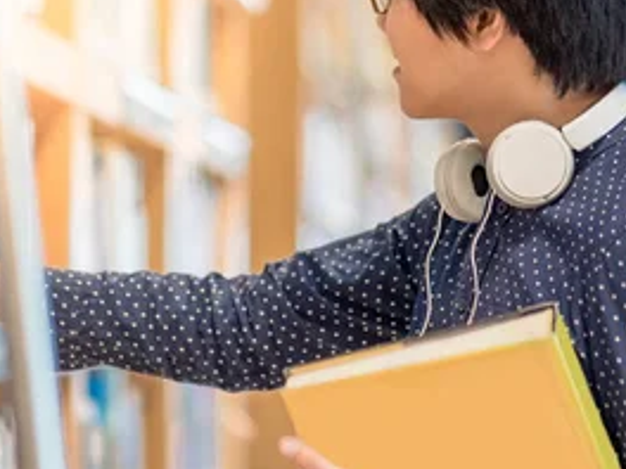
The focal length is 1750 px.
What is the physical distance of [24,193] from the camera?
46.5 inches

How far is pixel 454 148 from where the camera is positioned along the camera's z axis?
1.55 metres

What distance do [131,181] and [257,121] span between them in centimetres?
129

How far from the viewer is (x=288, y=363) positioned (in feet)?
5.80

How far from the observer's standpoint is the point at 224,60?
168 inches

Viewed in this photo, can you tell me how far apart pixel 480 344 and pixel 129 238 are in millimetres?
1801

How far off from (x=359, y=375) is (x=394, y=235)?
36 centimetres

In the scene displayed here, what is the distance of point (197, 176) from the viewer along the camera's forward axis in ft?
12.6

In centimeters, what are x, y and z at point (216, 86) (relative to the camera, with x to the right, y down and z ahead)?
(-24, -36, 427)

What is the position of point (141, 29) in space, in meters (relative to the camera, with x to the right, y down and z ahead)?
(-0.32, -0.39, 3.27)

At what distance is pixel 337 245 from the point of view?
1.76 meters

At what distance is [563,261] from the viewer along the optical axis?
1434mm

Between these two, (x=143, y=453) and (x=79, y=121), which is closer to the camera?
(x=79, y=121)

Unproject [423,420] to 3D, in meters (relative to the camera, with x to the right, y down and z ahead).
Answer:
(0.09, 0.15, 1.39)

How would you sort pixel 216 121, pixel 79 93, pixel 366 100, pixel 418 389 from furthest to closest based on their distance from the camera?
pixel 366 100
pixel 216 121
pixel 79 93
pixel 418 389

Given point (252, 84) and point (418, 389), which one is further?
point (252, 84)

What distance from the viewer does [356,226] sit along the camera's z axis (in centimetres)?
612

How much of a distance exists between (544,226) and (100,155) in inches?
62.4

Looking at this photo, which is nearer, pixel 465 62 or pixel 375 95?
pixel 465 62

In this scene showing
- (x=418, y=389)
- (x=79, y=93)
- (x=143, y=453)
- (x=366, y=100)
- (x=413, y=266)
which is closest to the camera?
(x=418, y=389)

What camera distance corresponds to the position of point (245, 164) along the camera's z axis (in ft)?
14.2

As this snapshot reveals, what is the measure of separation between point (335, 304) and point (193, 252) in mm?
1975

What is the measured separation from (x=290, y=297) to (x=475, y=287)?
0.93ft
